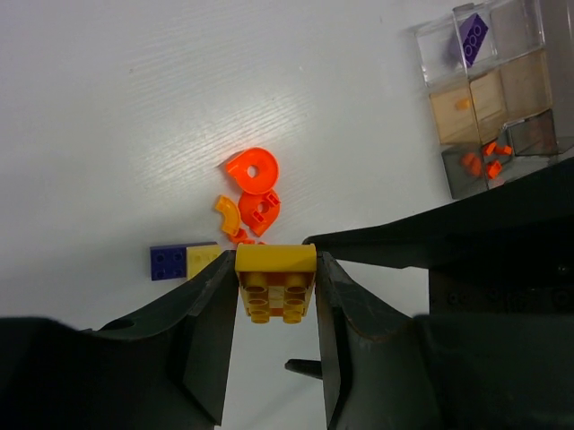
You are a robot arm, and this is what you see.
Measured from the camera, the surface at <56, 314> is 300 millimeters away.
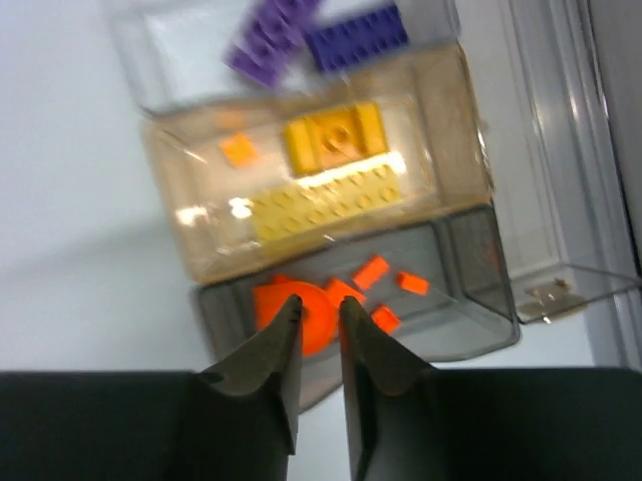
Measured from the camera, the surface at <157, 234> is 246 millimeters away.
